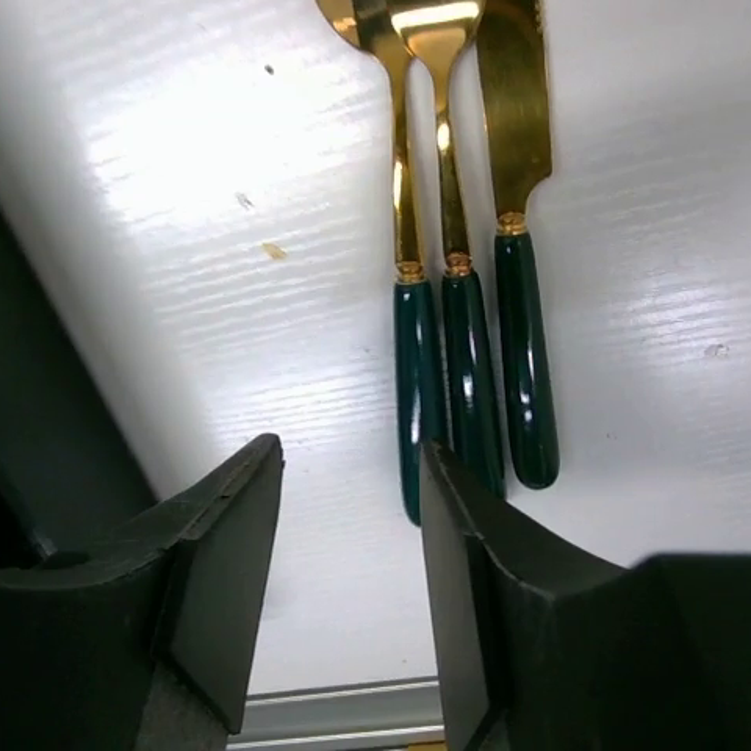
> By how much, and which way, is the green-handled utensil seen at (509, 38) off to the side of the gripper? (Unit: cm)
3.8 cm to the right.
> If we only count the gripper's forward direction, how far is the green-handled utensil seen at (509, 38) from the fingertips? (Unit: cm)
Approx. 7.3 cm.
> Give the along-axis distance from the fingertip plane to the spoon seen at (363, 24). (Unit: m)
Approx. 0.076 m.
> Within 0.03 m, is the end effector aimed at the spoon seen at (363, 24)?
No.
